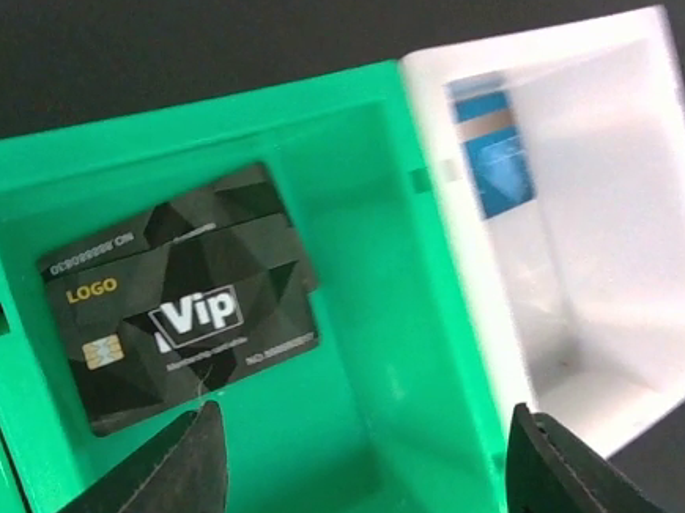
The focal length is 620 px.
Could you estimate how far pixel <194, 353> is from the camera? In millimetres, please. 222 millimetres
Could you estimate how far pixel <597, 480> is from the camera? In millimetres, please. 70 millimetres
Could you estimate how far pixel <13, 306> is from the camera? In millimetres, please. 130 millimetres
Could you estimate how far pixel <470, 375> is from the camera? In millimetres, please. 183 millimetres
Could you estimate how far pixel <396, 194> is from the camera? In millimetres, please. 180 millimetres
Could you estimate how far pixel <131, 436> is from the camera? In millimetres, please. 214 millimetres
